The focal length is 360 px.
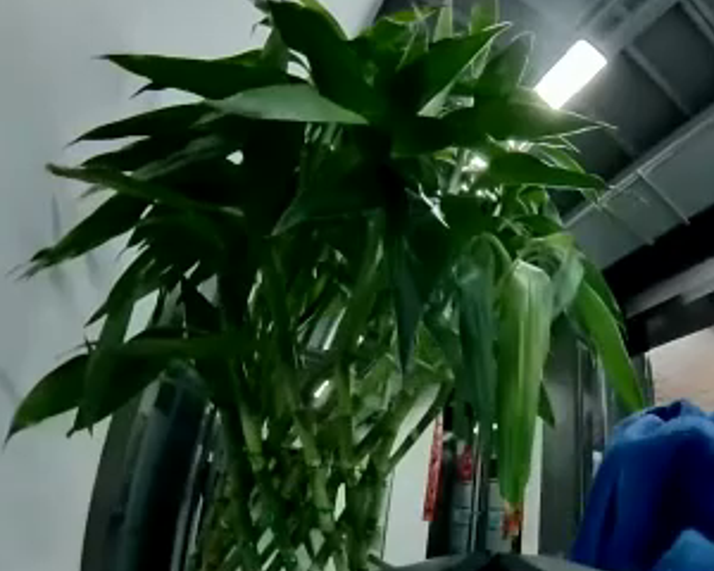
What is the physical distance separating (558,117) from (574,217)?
228.0cm

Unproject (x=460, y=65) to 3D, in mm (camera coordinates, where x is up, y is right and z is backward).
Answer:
(248, 96, -376)

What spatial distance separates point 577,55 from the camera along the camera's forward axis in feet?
4.925

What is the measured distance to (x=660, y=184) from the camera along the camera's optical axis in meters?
1.716

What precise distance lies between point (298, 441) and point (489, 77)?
44.0 cm

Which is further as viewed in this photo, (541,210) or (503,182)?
(541,210)

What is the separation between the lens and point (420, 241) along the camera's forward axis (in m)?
0.244

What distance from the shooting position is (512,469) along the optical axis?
0.665ft

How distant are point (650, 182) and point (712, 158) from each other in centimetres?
41.0

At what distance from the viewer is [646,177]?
5.661ft

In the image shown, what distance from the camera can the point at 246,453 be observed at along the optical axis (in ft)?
1.055

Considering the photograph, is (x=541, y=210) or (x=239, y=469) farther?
(x=541, y=210)

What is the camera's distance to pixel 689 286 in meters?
1.894

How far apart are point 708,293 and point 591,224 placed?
0.972 meters

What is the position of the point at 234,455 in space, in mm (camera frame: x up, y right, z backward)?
(-152, -124, -327)

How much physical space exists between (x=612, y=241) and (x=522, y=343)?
2.585 m

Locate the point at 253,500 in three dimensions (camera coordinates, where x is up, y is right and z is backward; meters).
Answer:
(-0.191, -0.109, -0.309)

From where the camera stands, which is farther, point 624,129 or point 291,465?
point 624,129

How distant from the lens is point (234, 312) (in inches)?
14.64

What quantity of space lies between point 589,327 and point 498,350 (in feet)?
0.337

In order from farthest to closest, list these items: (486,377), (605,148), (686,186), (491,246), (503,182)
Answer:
(605,148)
(686,186)
(503,182)
(491,246)
(486,377)

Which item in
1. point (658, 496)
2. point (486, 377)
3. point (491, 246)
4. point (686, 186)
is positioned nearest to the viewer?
point (658, 496)

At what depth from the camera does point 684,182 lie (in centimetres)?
163.2
